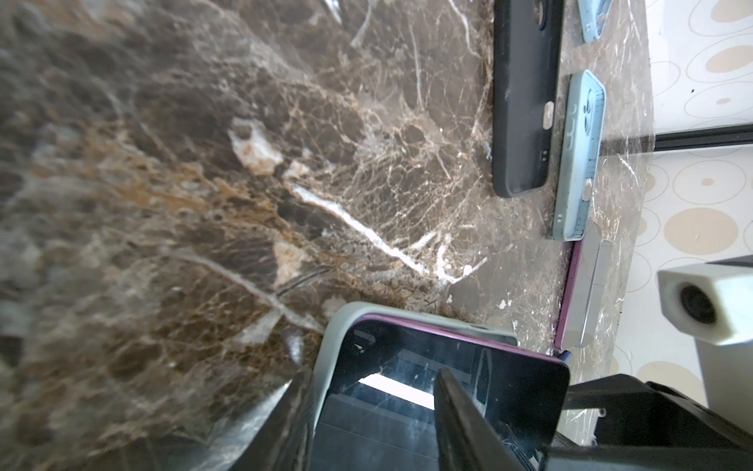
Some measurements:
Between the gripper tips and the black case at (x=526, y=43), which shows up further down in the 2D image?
the gripper tips
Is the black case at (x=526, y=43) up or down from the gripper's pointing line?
up
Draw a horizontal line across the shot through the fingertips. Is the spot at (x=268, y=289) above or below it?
above
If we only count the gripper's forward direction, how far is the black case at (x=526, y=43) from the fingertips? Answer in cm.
15.2 cm
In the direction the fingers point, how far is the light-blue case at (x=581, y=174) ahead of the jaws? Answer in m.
0.219 m
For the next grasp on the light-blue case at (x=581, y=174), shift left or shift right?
right
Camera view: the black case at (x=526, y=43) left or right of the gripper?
right
